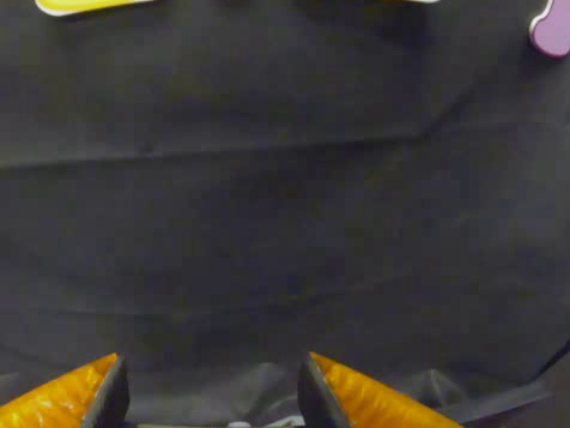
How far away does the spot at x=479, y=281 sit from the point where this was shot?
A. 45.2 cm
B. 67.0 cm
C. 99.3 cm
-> B
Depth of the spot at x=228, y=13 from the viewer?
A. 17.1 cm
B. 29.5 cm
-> B
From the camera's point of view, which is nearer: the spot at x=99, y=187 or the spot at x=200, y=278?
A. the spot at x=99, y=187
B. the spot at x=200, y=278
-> A
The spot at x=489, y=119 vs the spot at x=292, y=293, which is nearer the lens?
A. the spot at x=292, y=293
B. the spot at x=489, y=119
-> B
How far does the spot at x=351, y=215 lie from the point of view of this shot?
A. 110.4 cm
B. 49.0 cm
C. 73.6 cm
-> B
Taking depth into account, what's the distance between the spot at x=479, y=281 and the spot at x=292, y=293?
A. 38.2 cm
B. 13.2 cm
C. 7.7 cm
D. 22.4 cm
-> A
